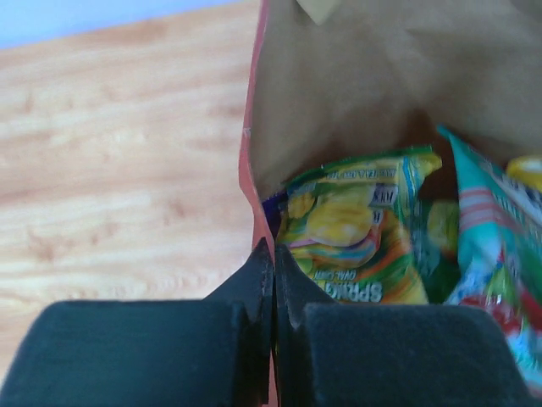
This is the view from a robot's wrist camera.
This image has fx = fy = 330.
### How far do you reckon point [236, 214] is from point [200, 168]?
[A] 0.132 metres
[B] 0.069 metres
B

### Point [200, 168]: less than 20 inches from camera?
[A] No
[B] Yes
B

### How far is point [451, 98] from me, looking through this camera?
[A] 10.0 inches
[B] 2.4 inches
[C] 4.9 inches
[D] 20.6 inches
A

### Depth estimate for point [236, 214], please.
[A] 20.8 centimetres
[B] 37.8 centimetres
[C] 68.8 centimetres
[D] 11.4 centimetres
B

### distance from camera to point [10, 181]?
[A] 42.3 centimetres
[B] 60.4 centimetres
A

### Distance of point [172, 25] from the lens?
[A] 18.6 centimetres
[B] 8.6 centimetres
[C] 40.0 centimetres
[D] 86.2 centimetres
C

